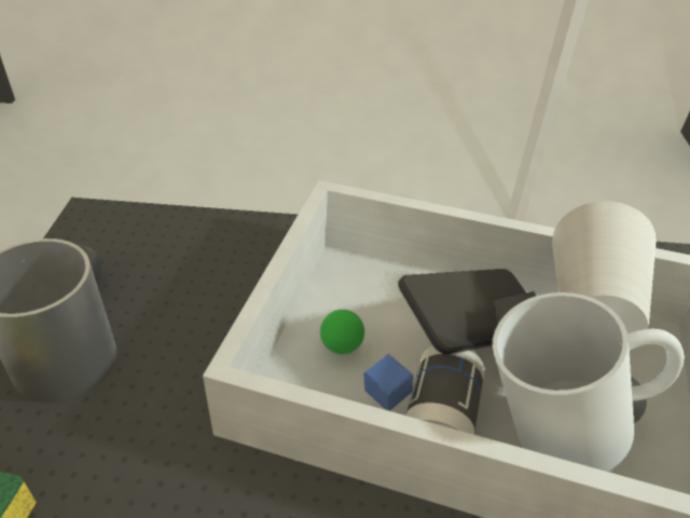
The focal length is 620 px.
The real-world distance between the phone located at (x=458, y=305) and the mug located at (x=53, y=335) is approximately 318 millimeters.
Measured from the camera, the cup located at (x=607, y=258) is 475 millimeters away.
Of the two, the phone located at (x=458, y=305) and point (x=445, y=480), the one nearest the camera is point (x=445, y=480).
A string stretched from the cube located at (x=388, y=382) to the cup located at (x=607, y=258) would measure 192 millimeters.
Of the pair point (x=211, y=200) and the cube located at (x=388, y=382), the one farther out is point (x=211, y=200).
